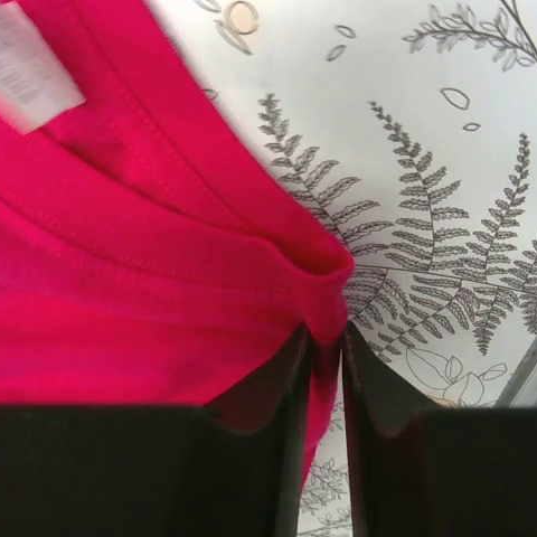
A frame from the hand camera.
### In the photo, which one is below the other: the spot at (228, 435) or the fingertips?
The spot at (228, 435) appears below the fingertips in the photo.

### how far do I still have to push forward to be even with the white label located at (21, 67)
That'd be 1.9 cm.

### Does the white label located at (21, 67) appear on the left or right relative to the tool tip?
Left.

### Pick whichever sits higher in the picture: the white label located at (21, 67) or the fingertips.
In the picture, the white label located at (21, 67) appears higher than the fingertips.

